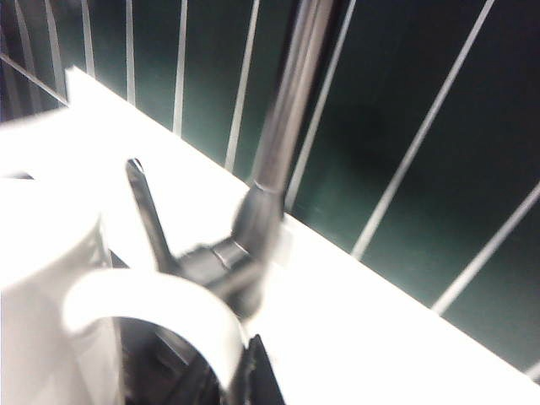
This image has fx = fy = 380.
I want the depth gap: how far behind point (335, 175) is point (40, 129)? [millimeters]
155 mm

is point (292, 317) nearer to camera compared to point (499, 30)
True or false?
False

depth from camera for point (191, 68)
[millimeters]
372 mm

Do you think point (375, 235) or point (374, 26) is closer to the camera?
Point (374, 26)

